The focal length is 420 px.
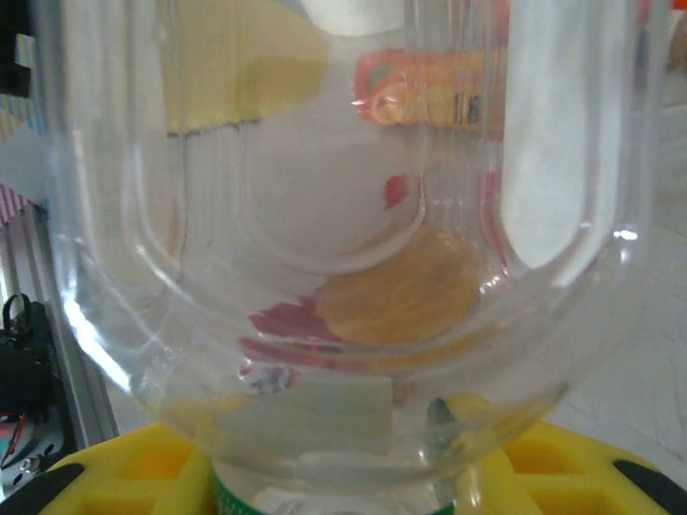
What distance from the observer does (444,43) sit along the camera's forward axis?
224mm

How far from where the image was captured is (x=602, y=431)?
0.706ft

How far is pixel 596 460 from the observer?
0.062 meters

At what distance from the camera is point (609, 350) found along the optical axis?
23.0 cm

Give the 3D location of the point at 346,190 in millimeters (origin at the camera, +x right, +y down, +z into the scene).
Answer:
(4, -38, 234)

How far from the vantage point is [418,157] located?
0.747 feet

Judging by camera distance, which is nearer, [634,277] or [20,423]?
[634,277]

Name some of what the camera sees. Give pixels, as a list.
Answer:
- clear plastic bottle [344,215]

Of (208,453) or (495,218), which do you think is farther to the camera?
(495,218)

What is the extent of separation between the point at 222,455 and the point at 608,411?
0.739 feet

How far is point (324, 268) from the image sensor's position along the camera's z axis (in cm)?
22.3

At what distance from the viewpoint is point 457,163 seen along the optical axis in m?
0.219

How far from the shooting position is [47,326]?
443mm

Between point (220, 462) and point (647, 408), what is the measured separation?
233 millimetres

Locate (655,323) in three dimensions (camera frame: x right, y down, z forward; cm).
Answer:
(17.3, 3.5, 22.7)

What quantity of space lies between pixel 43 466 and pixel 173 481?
0.394 m

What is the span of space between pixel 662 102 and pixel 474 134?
0.544 ft

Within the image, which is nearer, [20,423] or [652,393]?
[652,393]
